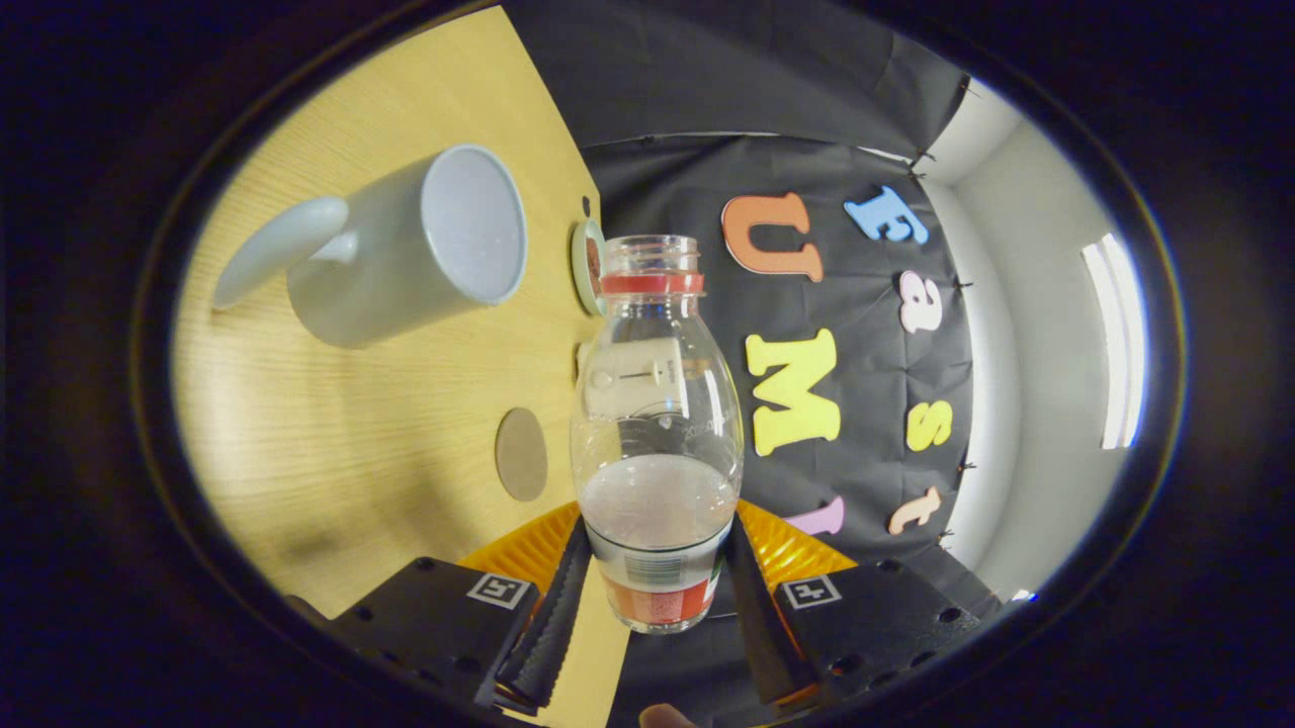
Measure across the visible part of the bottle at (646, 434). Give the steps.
Actual span ~ 5.4 cm
Edges: (571, 434), (742, 434)
Span in the image = 742 - 571 = 171 px
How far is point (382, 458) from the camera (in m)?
0.13
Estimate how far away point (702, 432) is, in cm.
9.3
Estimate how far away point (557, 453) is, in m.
0.35
